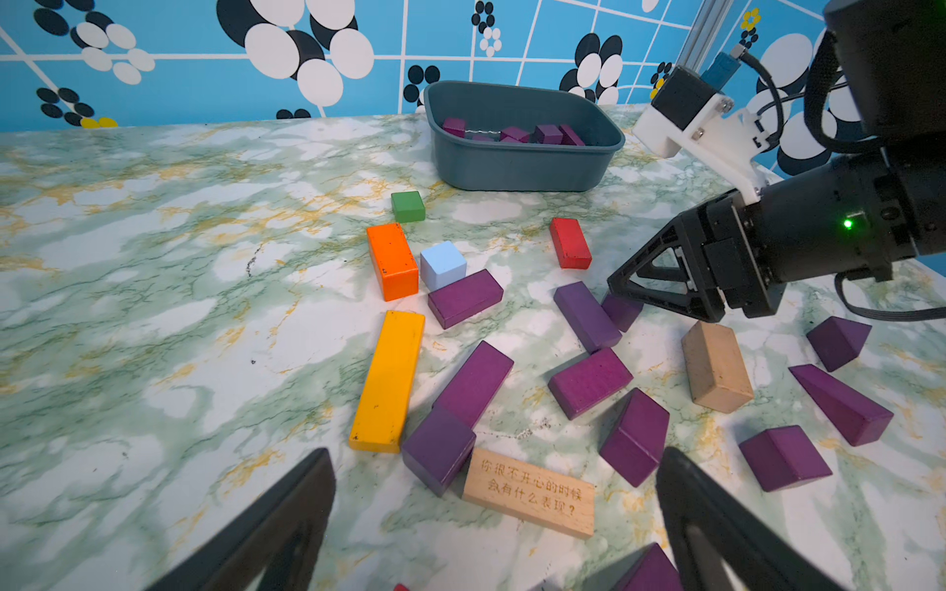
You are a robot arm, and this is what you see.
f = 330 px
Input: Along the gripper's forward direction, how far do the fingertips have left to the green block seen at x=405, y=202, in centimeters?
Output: Around 28.2 cm forward.
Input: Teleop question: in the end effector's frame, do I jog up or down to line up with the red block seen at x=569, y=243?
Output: The gripper should go down.
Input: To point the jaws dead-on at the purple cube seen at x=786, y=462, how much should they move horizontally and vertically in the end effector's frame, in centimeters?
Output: Shift 18.9 cm right and 10.7 cm down.
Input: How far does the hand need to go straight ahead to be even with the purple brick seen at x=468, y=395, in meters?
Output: Something like 0.103 m.
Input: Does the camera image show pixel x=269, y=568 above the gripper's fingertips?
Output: No.
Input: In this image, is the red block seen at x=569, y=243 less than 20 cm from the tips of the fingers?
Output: no
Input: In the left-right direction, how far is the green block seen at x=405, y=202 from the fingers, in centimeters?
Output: About 8.7 cm left.
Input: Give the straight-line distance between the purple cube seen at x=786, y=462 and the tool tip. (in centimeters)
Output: 23.0 cm away.
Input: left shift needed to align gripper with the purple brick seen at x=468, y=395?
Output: yes
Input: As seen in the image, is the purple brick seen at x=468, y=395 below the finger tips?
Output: No.
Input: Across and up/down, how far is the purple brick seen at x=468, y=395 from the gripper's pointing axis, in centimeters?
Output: Move 1.4 cm left and 7.9 cm down.
